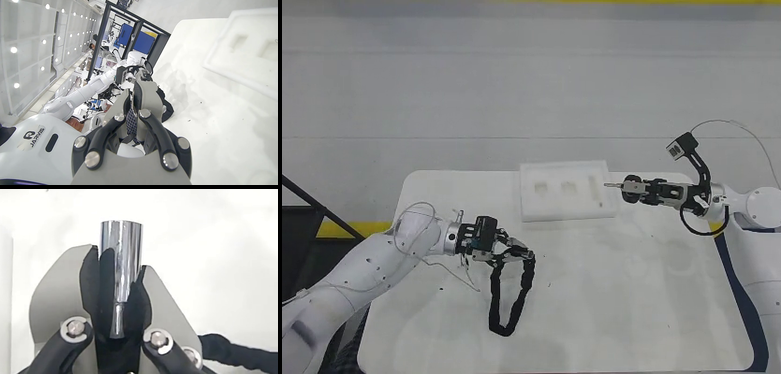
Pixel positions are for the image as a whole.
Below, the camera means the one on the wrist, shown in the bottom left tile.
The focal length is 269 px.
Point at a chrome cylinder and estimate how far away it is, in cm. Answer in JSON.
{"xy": [121, 270], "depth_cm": 11.8}
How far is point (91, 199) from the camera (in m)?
0.463
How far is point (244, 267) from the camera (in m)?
0.308
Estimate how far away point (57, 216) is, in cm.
45.8
